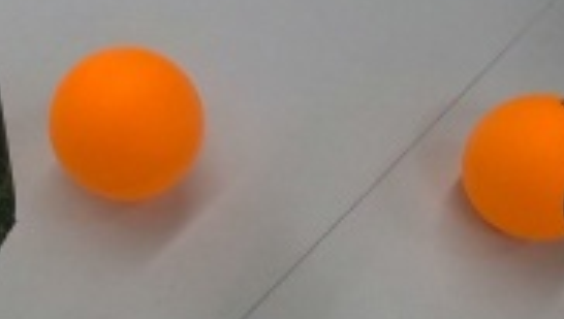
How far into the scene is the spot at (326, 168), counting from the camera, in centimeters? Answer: 20.4 centimeters.
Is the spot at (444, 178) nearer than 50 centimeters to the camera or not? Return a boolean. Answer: True
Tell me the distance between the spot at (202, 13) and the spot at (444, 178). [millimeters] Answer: 98 millimeters.
